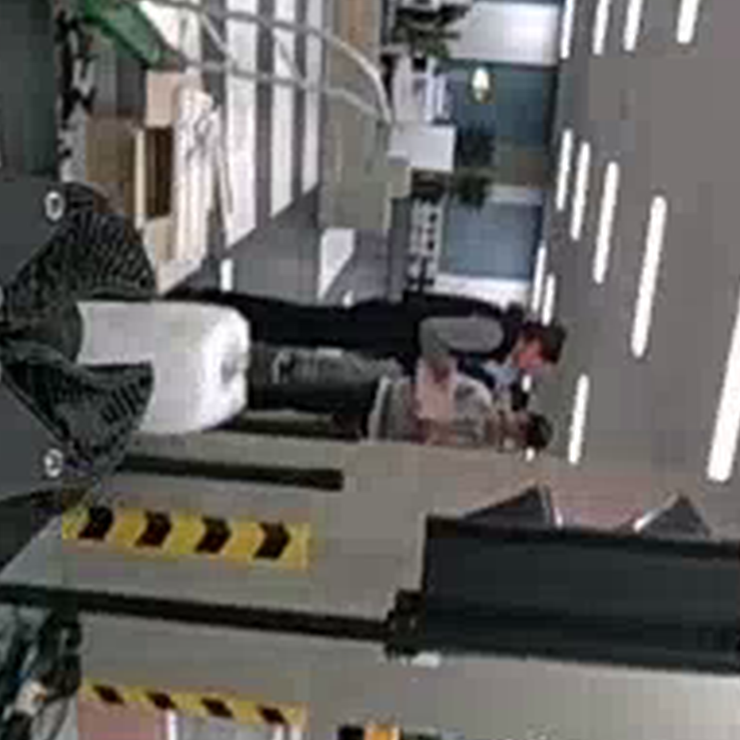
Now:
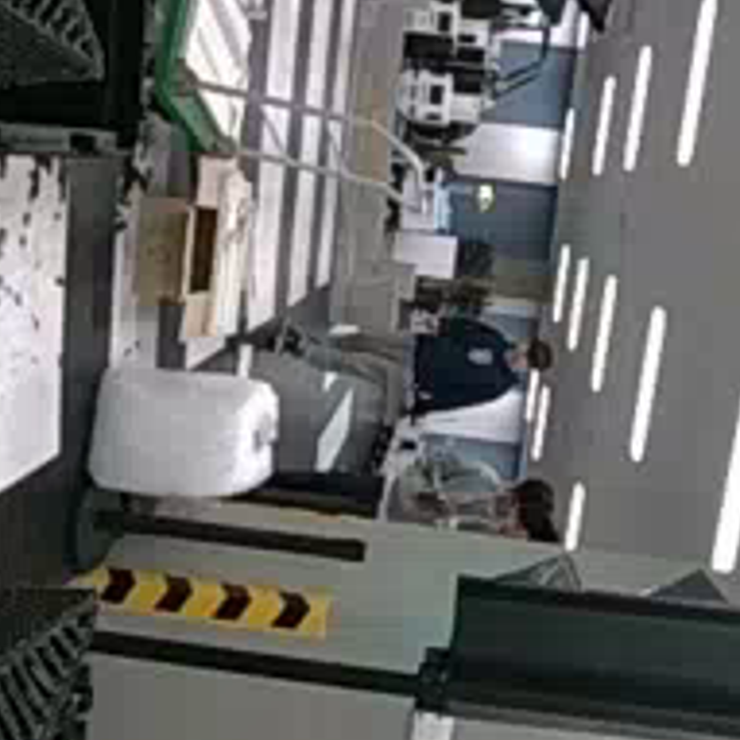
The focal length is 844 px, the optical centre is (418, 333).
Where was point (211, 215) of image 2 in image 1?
[164, 135]
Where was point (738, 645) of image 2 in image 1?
[714, 578]
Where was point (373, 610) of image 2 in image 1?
[355, 537]
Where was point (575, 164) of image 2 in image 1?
[575, 43]
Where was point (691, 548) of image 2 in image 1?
[689, 451]
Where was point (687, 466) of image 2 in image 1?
[687, 362]
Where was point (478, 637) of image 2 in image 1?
[448, 579]
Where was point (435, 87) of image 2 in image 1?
out of view
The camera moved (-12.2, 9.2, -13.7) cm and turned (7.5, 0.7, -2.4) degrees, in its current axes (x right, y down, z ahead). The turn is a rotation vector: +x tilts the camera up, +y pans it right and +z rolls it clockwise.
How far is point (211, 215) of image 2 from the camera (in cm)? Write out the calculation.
Match in image 1: (164, 135)
Lens distortion: small
Corrected for the turn = (164, 135) rotated by (-7.5, -0.7, 2.4) degrees = (165, 238)
Shift in x = 165 - 211 = -46 px
Pixels from centre = 165 - 418 = -253 px
Depth = (focal length * move right - pixels from centre * move ahead) / shift = (844 * (-12.2) - (-253) * (-13.7)) / (-46) = (-10296.8 - 3466.1) / (-46) = -13762.9 / (-46) = 299.2 cm
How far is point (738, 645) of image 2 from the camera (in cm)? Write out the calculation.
Match in image 1: (714, 578)
Lens distortion: small
Corrected for the turn = (714, 578) rotated by (-7.5, -0.7, 2.4) degrees = (703, 715)
Shift in y = 715 - 645 = 70 px
Pixels from centre = 715 - 333 = 382 px
Depth = (focal length * move down - pixels from centre * move ahead) / shift = (844 * 9.2 - 382 * (-13.7)) / 70 = (7764.8 - (-5233.4)) / 70 = 12998.2 / 70 = 185.7 cm
